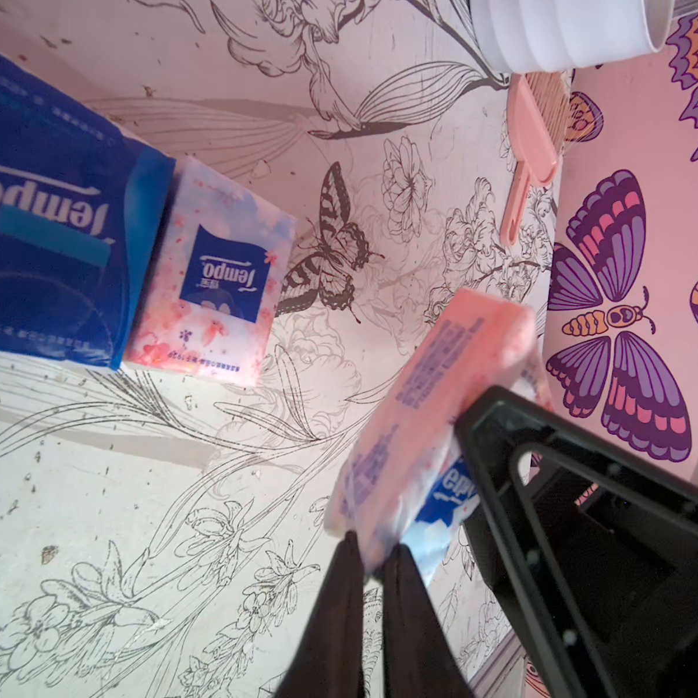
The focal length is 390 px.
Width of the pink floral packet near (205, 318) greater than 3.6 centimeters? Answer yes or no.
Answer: yes
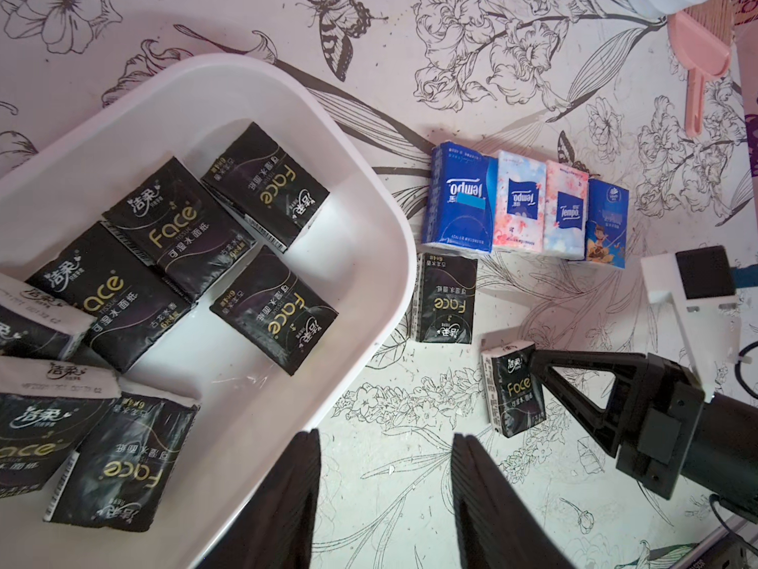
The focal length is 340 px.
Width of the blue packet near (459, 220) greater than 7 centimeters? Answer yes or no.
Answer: no
